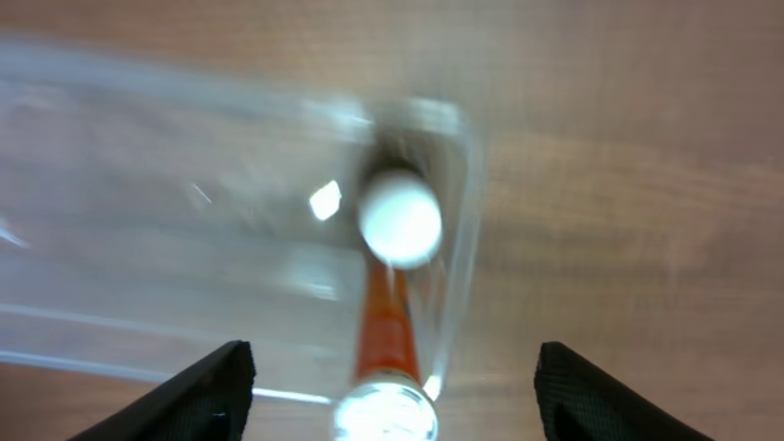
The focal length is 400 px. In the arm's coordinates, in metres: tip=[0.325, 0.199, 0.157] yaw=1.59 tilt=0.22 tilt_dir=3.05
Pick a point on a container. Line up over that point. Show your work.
Container: pixel (180, 172)
Spot straight below the gripper: (383, 220)
Offset right in the image ≈ -0.130 m
Offset up in the image ≈ 0.031 m
Image right, in the arm's axes = (cos(yaw), sin(yaw)) = (cos(1.59), sin(1.59)) = (-0.019, 1.000)
Image up, in the arm's axes = (-sin(yaw), cos(yaw)) = (-1.000, -0.019)
Move = offset right · image right + offset up · image up = -0.130 · (-0.019, 1.000) + 0.031 · (-1.000, -0.019) = (-0.029, -0.131) m
Goal = tip + move = (0.325, 0.199) + (-0.029, -0.131) = (0.296, 0.068) m
Length of the move = √((-0.029)² + (-0.131)²) = 0.134 m
Lined up to begin with (within 0.02 m)? 0.134 ≥ 0.02, so no
